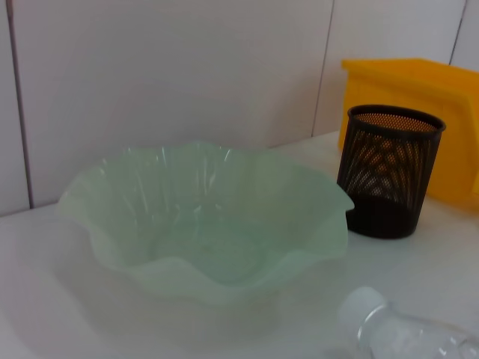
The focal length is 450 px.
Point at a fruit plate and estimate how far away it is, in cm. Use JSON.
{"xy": [209, 224], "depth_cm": 41.0}
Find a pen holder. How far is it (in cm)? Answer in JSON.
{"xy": [388, 175], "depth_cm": 38.8}
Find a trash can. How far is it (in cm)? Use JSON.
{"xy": [419, 94], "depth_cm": 48.0}
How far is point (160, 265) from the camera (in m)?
0.252
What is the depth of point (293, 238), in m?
0.384
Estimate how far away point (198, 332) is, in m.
0.288
